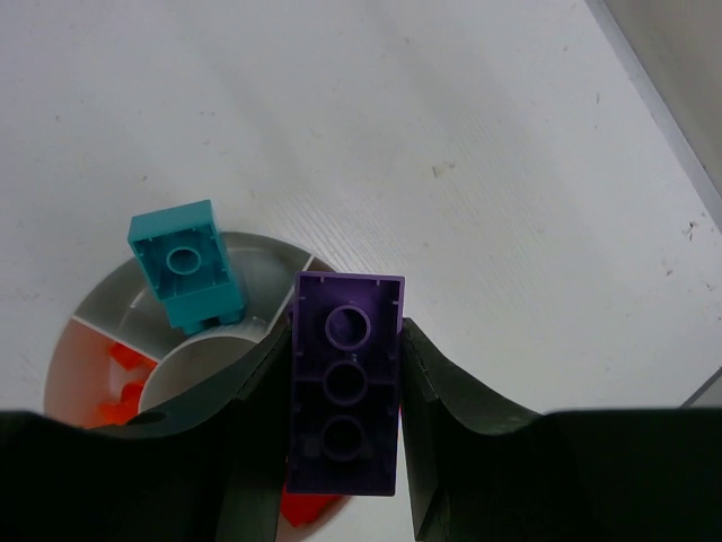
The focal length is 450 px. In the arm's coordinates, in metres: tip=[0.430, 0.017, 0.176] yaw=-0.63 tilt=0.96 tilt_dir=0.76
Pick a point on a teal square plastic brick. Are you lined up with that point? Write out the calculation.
Teal square plastic brick: pixel (186, 265)
Going straight down, the gripper lands at: (347, 331)
Error right in the picture: about -0.057 m
Error up in the picture: about 0.025 m
Picture right, in the arm's axes = (cos(yaw), sin(yaw)) = (cos(-0.63), sin(-0.63)) = (0.808, -0.589)
Picture up, in the arm's axes = (-sin(yaw), cos(yaw)) = (0.589, 0.808)
Move = error right * picture right + error up * picture up = -0.057 * (0.808, -0.589) + 0.025 * (0.589, 0.808) = (-0.031, 0.054) m
New position = tip + move = (0.430, 0.017) + (-0.031, 0.054) = (0.399, 0.071) m
Length of the move = sqrt((-0.031)^2 + 0.054^2) = 0.062 m
Lined up (within 0.02 m)? 0.062 >= 0.02, so no
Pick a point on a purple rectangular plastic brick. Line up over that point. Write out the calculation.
Purple rectangular plastic brick: pixel (344, 385)
Going straight down, the gripper lands at: (347, 331)
Error right in the picture: about -0.005 m
Error up in the picture: about -0.014 m
Picture right, in the arm's axes = (cos(yaw), sin(yaw)) = (cos(-0.63), sin(-0.63)) = (0.808, -0.589)
Picture up, in the arm's axes = (-sin(yaw), cos(yaw)) = (0.589, 0.808)
Move = error right * picture right + error up * picture up = -0.005 * (0.808, -0.589) + (-0.014) * (0.589, 0.808) = (-0.012, -0.008) m
New position = tip + move = (0.430, 0.017) + (-0.012, -0.008) = (0.418, 0.009) m
Length of the move = sqrt((-0.012)^2 + (-0.008)^2) = 0.014 m
Lined up before the move (within 0.02 m)? 0.014 < 0.02, so yes
